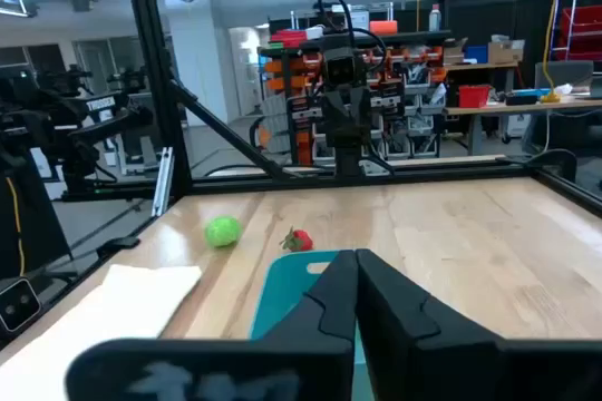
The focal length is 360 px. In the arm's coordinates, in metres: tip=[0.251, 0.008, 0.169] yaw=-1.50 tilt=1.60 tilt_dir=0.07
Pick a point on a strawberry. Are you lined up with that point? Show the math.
Strawberry: at (298, 243)
Going straight down, the gripper lands: below the image
Gap right in the image: about -0.053 m
Gap up in the image: about 0.354 m
Image right, in the arm's axes = (cos(yaw), sin(yaw)) = (cos(-1.50), sin(-1.50)) = (0.071, -0.997)
Image up, in the arm's axes = (-sin(yaw), cos(yaw)) = (0.997, 0.071)
Move = gap right * image right + gap up * image up = -0.053 * (0.071, -0.997) + 0.354 * (0.997, 0.071) = (0.349, 0.078) m
New position = tip + move = (0.251, 0.008) + (0.349, 0.078) = (0.600, 0.086) m
Distance to move = sqrt(0.349^2 + 0.078^2) = 0.358 m
Lined up (within 0.02 m)? 0.358 >= 0.02, so no
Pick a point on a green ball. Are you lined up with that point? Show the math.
Green ball: at (223, 230)
Going straight down, the gripper lands: below the image
Gap right in the image: about -0.163 m
Gap up in the image: about 0.387 m
Image right, in the arm's axes = (cos(yaw), sin(yaw)) = (cos(-1.50), sin(-1.50)) = (0.071, -0.997)
Image up, in the arm's axes = (-sin(yaw), cos(yaw)) = (0.997, 0.071)
Move = gap right * image right + gap up * image up = -0.163 * (0.071, -0.997) + 0.387 * (0.997, 0.071) = (0.374, 0.190) m
New position = tip + move = (0.251, 0.008) + (0.374, 0.190) = (0.625, 0.198) m
Distance to move = sqrt(0.374^2 + 0.190^2) = 0.419 m
Lined up (within 0.02 m)? 0.419 >= 0.02, so no
